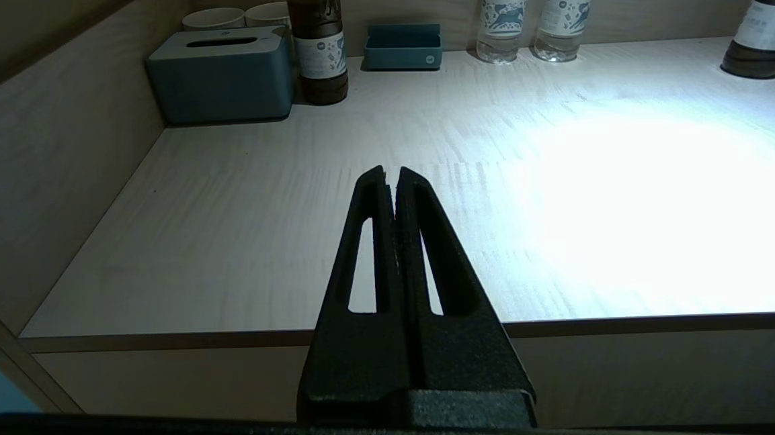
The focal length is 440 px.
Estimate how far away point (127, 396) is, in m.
0.36
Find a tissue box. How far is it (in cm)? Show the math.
Position in the image: (218, 70)
Endpoints: (151, 81), (290, 71)
Size in pixels = √((290 - 151)² + (81 - 71)²) = 139 px
Actual size ≈ 16.7 cm
Distance = focal length · actual size / size in pixels = 440 · 16.7 / 139 = 52.9 cm
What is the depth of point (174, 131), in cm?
55.5
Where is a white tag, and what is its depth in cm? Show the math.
Position in the image: (319, 53)
Endpoints: (299, 59), (345, 54)
Size in pixels = √((345 - 299)² + (59 - 54)²) = 46 px
Actual size ≈ 5.8 cm
Distance = focal length · actual size / size in pixels = 440 · 5.8 / 46 = 55.5 cm
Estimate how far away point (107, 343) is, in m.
0.32
